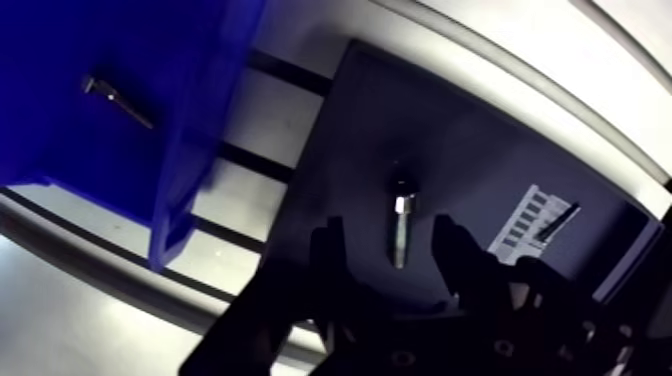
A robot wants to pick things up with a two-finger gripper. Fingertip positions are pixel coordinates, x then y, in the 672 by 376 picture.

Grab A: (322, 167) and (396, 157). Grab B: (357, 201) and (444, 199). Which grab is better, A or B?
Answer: B

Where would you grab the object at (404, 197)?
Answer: [[358, 215], [438, 217]]

